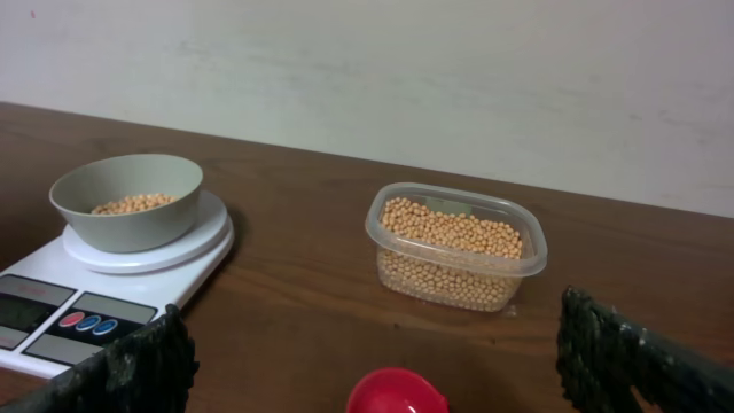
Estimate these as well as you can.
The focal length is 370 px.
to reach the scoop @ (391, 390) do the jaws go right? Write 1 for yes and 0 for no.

1

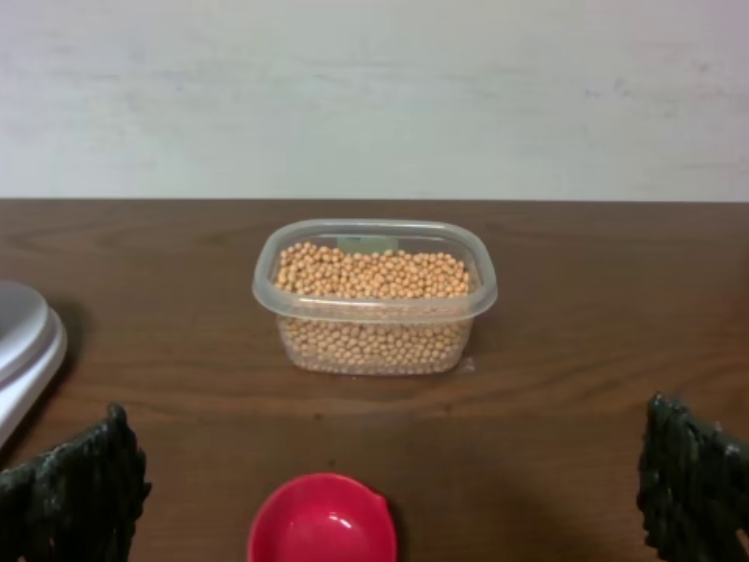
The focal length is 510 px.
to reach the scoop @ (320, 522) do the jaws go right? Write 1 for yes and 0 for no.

0

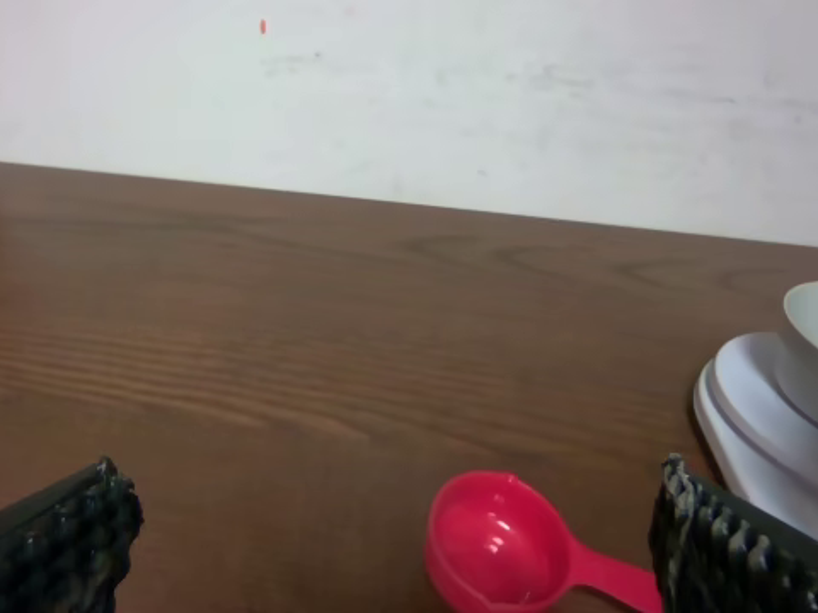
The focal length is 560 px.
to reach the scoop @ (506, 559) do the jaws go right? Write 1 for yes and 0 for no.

1

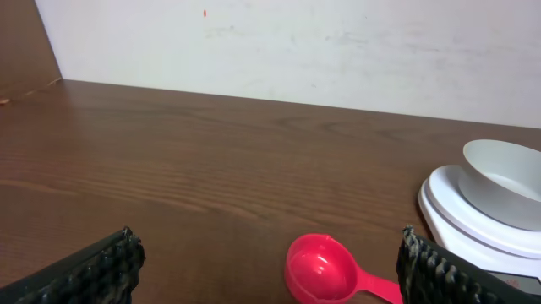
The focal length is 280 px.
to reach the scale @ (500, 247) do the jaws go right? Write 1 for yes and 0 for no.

1

